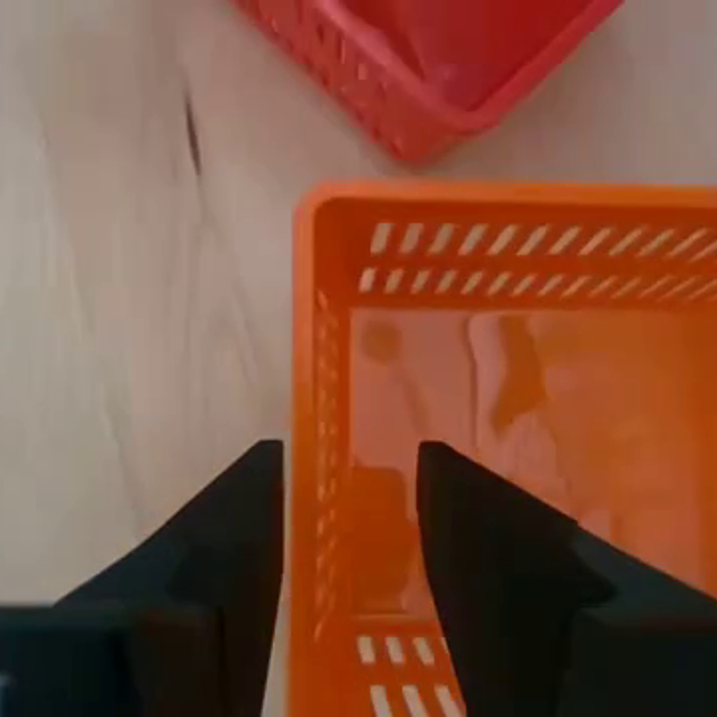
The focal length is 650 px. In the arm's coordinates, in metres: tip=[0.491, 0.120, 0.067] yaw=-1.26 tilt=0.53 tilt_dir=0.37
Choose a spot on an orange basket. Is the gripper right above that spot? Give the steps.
Orange basket: at (652, 345)
Going straight down, the gripper lands at: (338, 470)
Offset right in the image ~ 0.086 m
Offset up in the image ~ 0.033 m
Image right, in the arm's axes = (cos(yaw), sin(yaw)) = (cos(-1.26), sin(-1.26)) = (0.306, -0.952)
Image up, in the arm's axes = (-sin(yaw), cos(yaw)) = (0.952, 0.306)
Move = offset right * image right + offset up * image up = 0.086 * (0.306, -0.952) + 0.033 * (0.952, 0.306) = (0.058, -0.072) m
Goal = tip + move = (0.491, 0.120) + (0.058, -0.072) = (0.549, 0.048) m
Distance to move = sqrt(0.058**2 + (-0.072)**2) = 0.092 m
Lined up (within 0.02 m)? 0.092 >= 0.02, so no
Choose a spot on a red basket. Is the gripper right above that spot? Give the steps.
Red basket: at (337, 46)
Going straight down, the gripper lands at: (338, 470)
Offset right in the image ~ 0.000 m
Offset up in the image ~ 0.098 m
Image right, in the arm's axes = (cos(yaw), sin(yaw)) = (cos(-1.26), sin(-1.26)) = (0.306, -0.952)
Image up, in the arm's axes = (-sin(yaw), cos(yaw)) = (0.952, 0.306)
Move = offset right * image right + offset up * image up = 0.000 * (0.306, -0.952) + 0.098 * (0.952, 0.306) = (0.093, 0.030) m
Goal = tip + move = (0.491, 0.120) + (0.093, 0.030) = (0.584, 0.150) m
Distance to move = sqrt(0.093**2 + 0.030**2) = 0.098 m
Lined up (within 0.02 m)? 0.098 >= 0.02, so no
